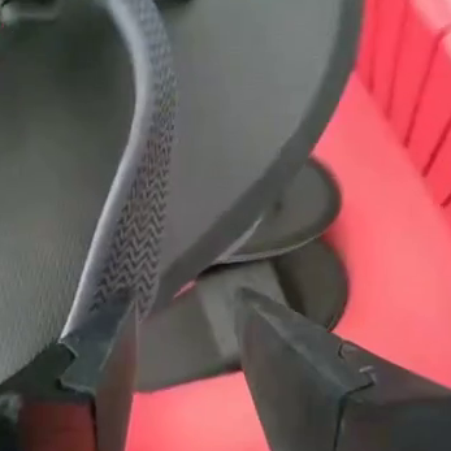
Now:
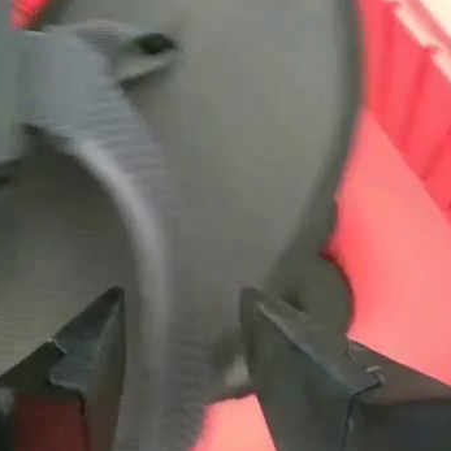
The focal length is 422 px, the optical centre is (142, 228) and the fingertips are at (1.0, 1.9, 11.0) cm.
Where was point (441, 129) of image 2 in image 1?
[444, 116]
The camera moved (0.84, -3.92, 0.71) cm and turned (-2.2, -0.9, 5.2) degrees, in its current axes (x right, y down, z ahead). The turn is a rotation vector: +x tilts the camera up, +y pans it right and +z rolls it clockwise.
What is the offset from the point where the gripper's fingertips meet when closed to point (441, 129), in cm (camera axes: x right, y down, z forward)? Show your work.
Same point in image 1: (444, 116)
Lens distortion: small
With the camera's turn undone = (444, 116) rotated by (2.2, 0.9, -5.2) degrees = (445, 69)
Disparity in y = 69 - 129 = -60 px
Pixels from centre = 69 - 228 = -159 px
Depth = (focal length * move down - pixels from centre * move ahead) / disparity = (422 * (-3.92) - (-159) * 0.71) / (-60) = (-1654.24 - (-112.89)) / (-60) = -1541.35 / (-60) = 25.7 cm
Right of the camera ≈ 18.4 cm
Down from the camera ≈ -6.1 cm
From the fingertips = (right, down, depth) - fingertips = (18.4, -6.1, 25.7) - (1.0, 1.9, 11.0) = (17.4, -8.0, 14.7) cm
Between the fingers? no
